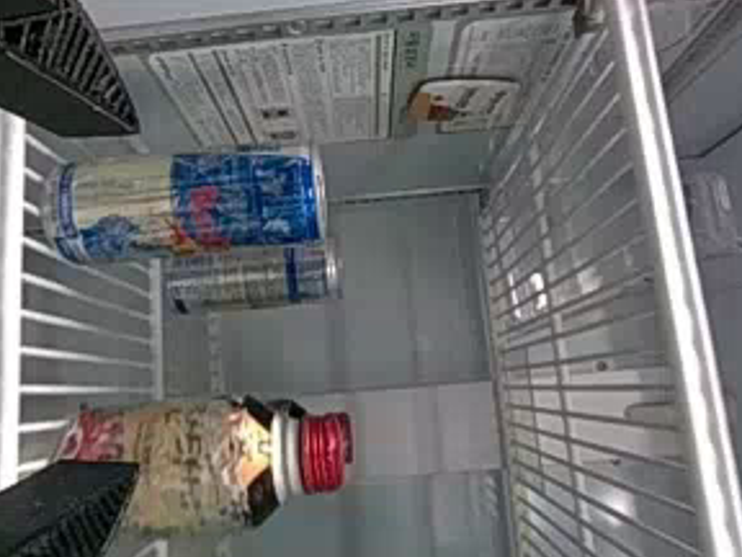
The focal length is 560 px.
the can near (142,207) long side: 13.5cm
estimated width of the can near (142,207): 4.7cm
